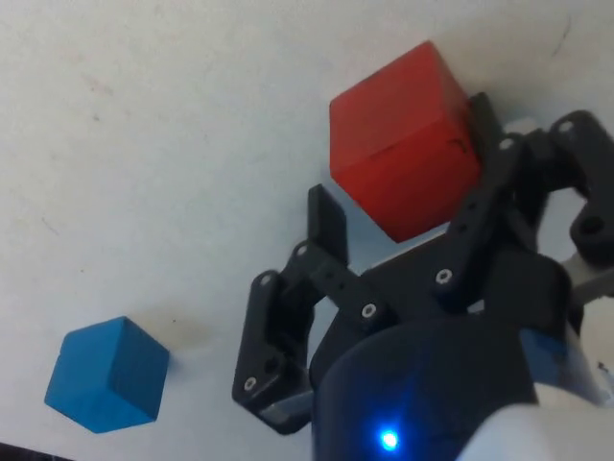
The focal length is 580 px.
Between the spot at pixel (12, 118) and the red block near (403, 155), the distance is 175 mm.
The spot at pixel (88, 326) and the spot at pixel (41, 74) sit about 187 mm from each other.
Checking the spot at pixel (336, 14) against the spot at pixel (99, 297), the one with less depth is the spot at pixel (336, 14).
Between the spot at pixel (88, 326) and the red block near (403, 155), the one that lies farther from the camera is the spot at pixel (88, 326).
